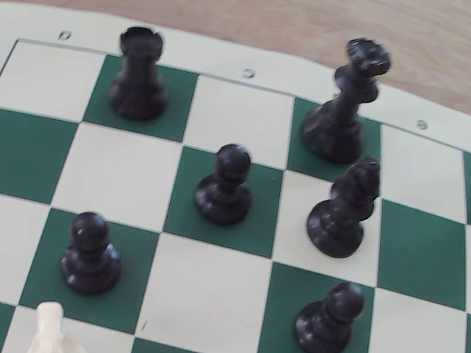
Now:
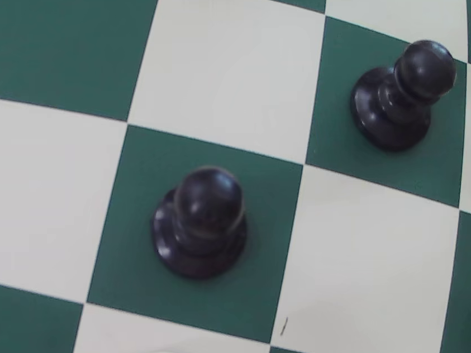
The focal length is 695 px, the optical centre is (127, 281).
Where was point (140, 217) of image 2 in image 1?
[54, 260]
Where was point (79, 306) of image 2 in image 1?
[13, 307]
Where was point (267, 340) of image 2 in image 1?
[132, 333]
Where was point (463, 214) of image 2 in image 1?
[275, 263]
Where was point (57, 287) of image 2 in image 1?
[0, 296]
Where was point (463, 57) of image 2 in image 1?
[282, 166]
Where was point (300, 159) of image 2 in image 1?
[159, 229]
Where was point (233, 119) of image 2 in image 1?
[117, 205]
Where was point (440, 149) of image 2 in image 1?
[259, 224]
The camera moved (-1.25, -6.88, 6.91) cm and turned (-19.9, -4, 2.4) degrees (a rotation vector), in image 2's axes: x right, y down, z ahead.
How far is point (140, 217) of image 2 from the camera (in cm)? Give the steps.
Match in image 1: (54, 260)
Lens distortion: small
With the camera's turn undone = (54, 260) rotated by (19.9, 4, -2.4) degrees = (93, 9)
Disparity in y = 9 - 217 = -208 px
Pixels from centre = 9 - 281 = -272 px
Depth = (focal length * move down - pixels from centre * move ahead) / disparity = (695 * (-6.88) - (-272) * 6.91) / (-208) = (-4781.6 - (-1879.52)) / (-208) = -2902.08 / (-208) = 14.0 cm
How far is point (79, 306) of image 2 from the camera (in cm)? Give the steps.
Match in image 1: (13, 307)
Lens distortion: small
With the camera's turn undone = (13, 307) rotated by (19.9, 4, -2.4) degrees = (55, 63)
Disparity in y = 63 - 306 = -243 px
Pixels from centre = 63 - 281 = -218 px
Depth = (focal length * move down - pixels from centre * move ahead) / disparity = (695 * (-6.88) - (-218) * 6.91) / (-243) = (-4781.6 - (-1506.38)) / (-243) = -3275.22 / (-243) = 13.5 cm
